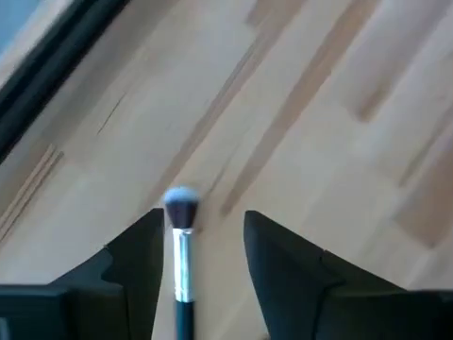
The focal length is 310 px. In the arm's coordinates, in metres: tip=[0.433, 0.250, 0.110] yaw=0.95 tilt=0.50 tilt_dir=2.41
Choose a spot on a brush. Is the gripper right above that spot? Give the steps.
Brush: at (180, 247)
Going straight down, the gripper lands at: (192, 222)
Offset right in the picture ≈ -0.008 m
Offset up in the picture ≈ -0.015 m
Picture right, in the arm's axes = (cos(yaw), sin(yaw)) = (cos(0.95), sin(0.95)) = (0.582, 0.813)
Picture up, in the arm's axes = (-sin(yaw), cos(yaw)) = (-0.813, 0.582)
Move = offset right × picture right + offset up × picture up = -0.008 × (0.582, 0.813) + (-0.015) × (-0.813, 0.582) = (0.008, -0.015) m
New position = tip + move = (0.433, 0.250) + (0.008, -0.015) = (0.441, 0.235) m
Distance to move = √(0.008² + (-0.015)²) = 0.017 m
Lined up (within 0.02 m)? 0.017 < 0.02, so yes
